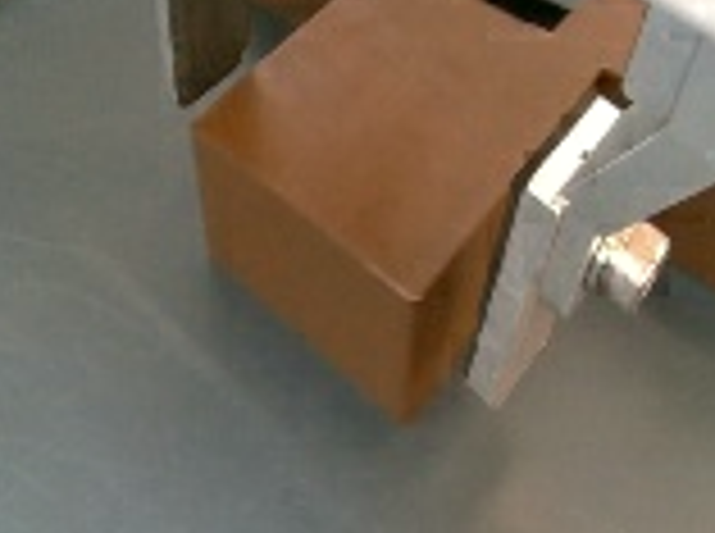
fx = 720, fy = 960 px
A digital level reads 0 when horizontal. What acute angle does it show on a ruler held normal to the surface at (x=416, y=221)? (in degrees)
90°
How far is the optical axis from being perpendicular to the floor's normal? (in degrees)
44°
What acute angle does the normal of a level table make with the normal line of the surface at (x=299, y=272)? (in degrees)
89°
